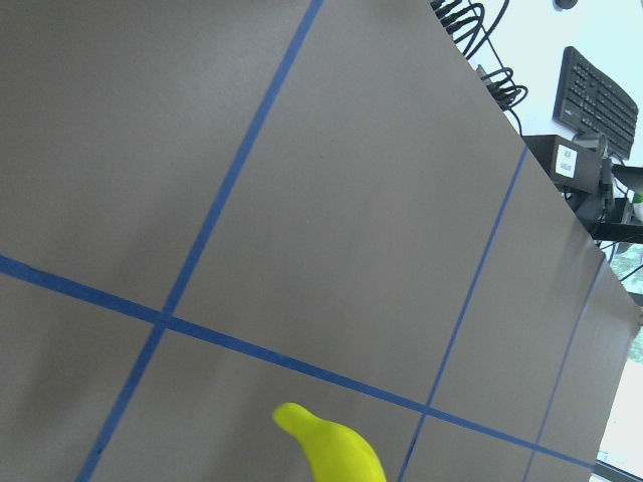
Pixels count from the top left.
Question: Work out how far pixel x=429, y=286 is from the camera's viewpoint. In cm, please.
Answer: Estimated at 57.2 centimetres.

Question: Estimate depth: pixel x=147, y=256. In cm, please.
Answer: Roughly 34.1 centimetres.

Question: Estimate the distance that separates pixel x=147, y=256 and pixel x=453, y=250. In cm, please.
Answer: Roughly 39.0 centimetres in a straight line.

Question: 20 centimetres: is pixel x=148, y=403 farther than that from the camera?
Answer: Yes

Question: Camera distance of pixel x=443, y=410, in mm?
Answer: I'd estimate 634 millimetres.

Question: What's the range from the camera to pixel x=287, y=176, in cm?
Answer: Roughly 41.2 centimetres.

